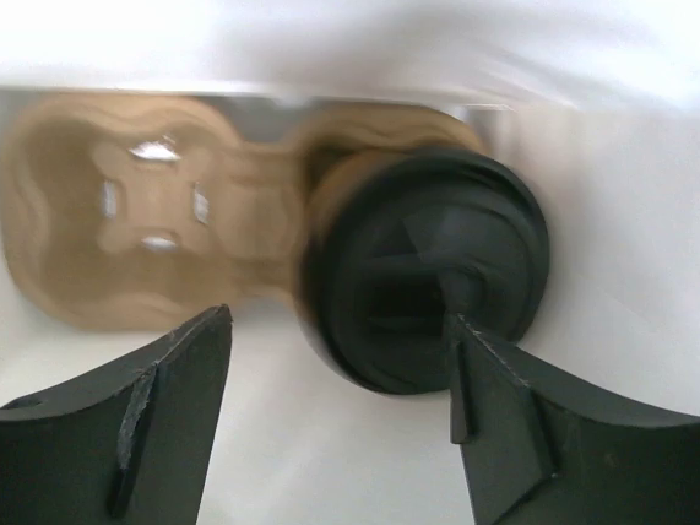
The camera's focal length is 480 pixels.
(1) What distance separates the surface at (205, 303) from the surface at (542, 482)?
(A) 17.5 cm
(B) 26.1 cm
Solution: (A) 17.5 cm
(2) What distance separates the surface at (372, 171) from the surface at (7, 184)?
(A) 8.7 cm
(B) 4.9 cm
(C) 2.8 cm
(D) 15.3 cm
Solution: (D) 15.3 cm
(3) What distance separates the surface at (330, 226) from the surface at (1, 265)?
(A) 22.2 cm
(B) 10.9 cm
(C) 15.6 cm
(D) 31.8 cm
Solution: (C) 15.6 cm
(4) closer to camera: the surface at (372, 171) or the surface at (205, 303)?
(A) the surface at (372, 171)
(B) the surface at (205, 303)
Solution: (A) the surface at (372, 171)
(5) Find the distance between the surface at (1, 265) and the camera.
(A) 38.8 cm
(B) 20.0 cm
Solution: (B) 20.0 cm
